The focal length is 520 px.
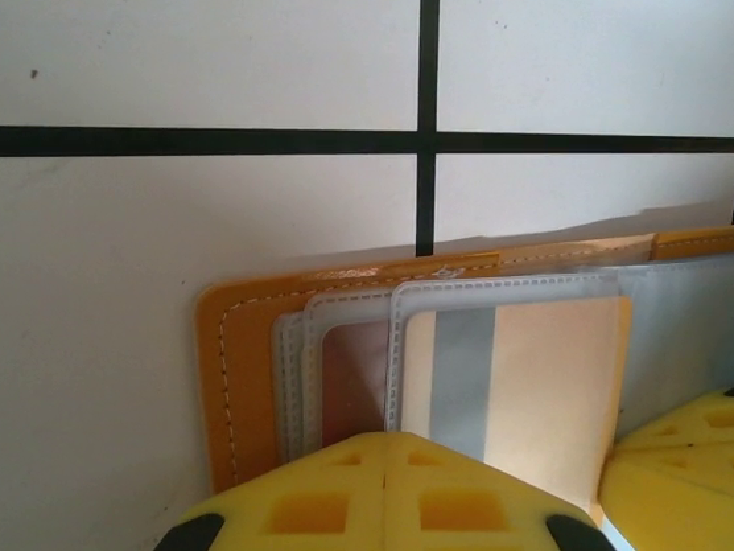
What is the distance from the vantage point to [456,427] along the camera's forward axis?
0.100 meters

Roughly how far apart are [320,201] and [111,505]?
5.9 cm

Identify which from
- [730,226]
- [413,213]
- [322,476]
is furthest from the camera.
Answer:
[730,226]

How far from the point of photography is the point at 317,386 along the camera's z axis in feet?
0.289

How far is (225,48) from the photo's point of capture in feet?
0.249

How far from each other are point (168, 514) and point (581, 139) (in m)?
0.106

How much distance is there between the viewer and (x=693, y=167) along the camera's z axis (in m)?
0.127

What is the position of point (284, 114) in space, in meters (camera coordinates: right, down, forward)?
(-0.013, -0.025, 0.082)

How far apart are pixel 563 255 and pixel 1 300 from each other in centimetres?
10.0

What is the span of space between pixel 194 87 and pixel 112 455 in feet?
0.188

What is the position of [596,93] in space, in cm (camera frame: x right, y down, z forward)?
(4.8, -3.8, 10.8)

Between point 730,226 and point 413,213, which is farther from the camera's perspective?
point 730,226

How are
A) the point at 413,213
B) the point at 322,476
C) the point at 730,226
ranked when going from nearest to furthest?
1. the point at 322,476
2. the point at 413,213
3. the point at 730,226

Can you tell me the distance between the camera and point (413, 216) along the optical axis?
0.313 ft

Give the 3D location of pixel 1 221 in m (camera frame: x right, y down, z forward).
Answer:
(-0.048, -0.007, 0.069)

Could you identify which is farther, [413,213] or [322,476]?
[413,213]

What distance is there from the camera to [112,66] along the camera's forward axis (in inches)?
2.77

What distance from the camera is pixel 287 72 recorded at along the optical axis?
0.080 metres

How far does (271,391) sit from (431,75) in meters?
0.061

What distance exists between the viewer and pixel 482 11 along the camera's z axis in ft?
0.303

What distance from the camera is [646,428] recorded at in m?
0.130

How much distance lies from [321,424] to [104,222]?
4.7 centimetres
